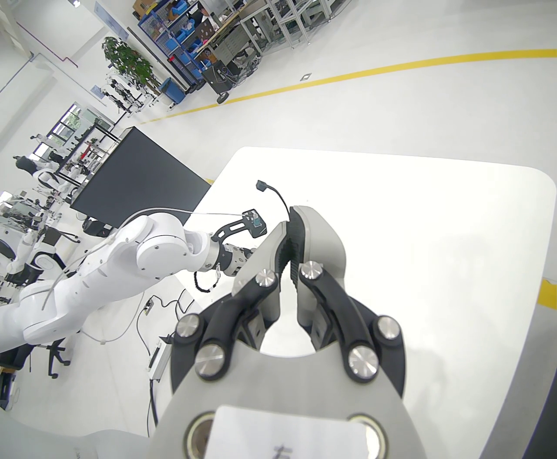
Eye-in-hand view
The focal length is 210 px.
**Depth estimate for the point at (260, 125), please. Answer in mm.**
2676

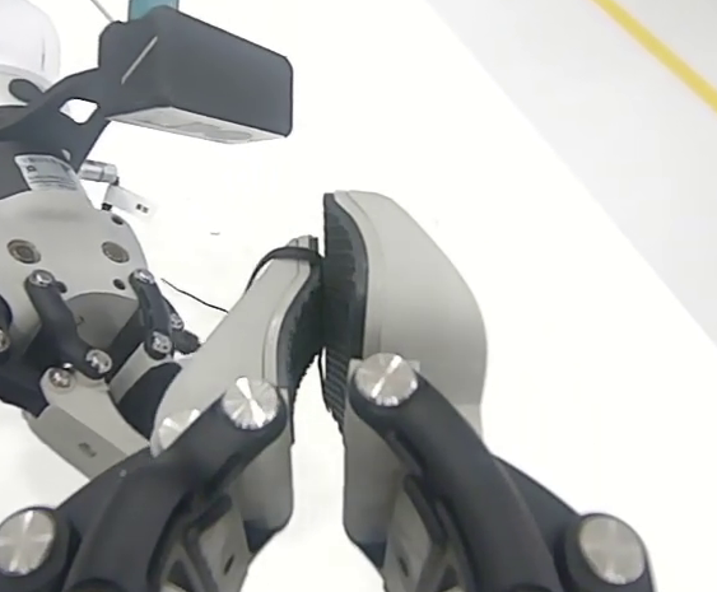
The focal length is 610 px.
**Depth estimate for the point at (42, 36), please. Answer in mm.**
281

